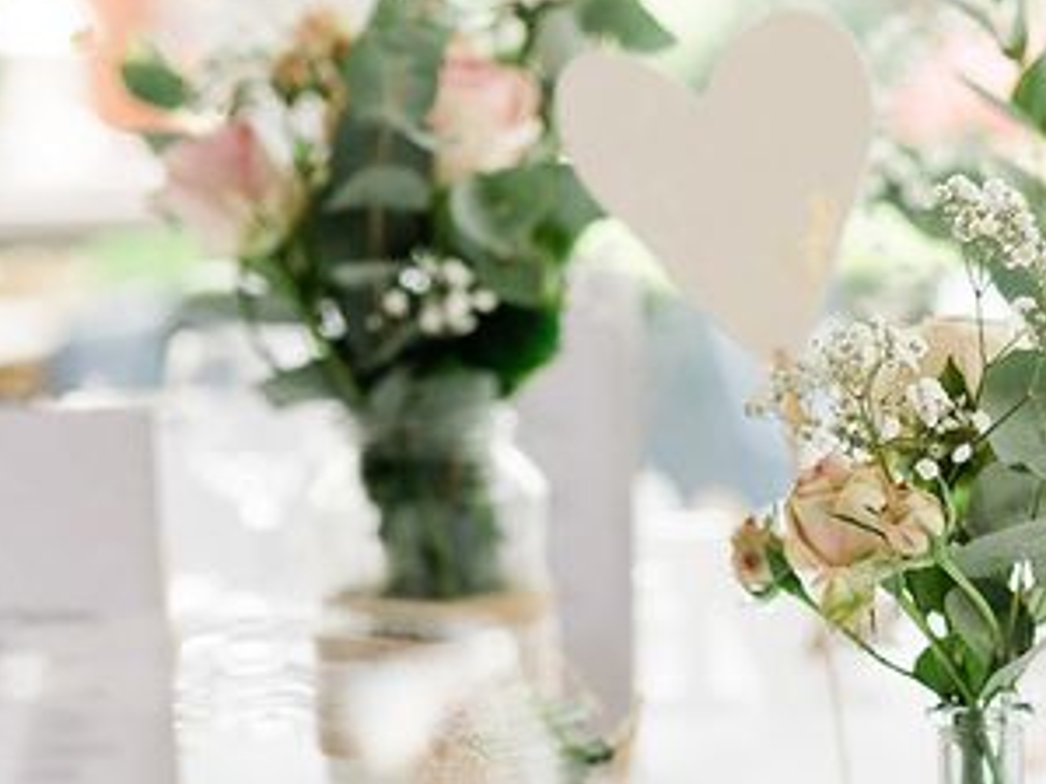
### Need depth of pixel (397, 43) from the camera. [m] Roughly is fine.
The photo places pixel (397, 43) at a depth of 1.3 m.

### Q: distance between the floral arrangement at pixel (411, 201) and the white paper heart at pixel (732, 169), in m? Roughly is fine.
The actual distance between the floral arrangement at pixel (411, 201) and the white paper heart at pixel (732, 169) is close to 0.2 m.

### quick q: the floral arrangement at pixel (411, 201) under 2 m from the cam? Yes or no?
Yes

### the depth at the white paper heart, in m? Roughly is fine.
From where the picture was taken, the white paper heart is about 1.1 m away.

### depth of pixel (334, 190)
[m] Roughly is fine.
From the lens, pixel (334, 190) is about 1.3 m away.

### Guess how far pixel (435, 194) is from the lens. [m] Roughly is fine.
Along the camera's viewing axis, pixel (435, 194) is 1.3 m out.

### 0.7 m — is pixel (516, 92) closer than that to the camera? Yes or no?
No

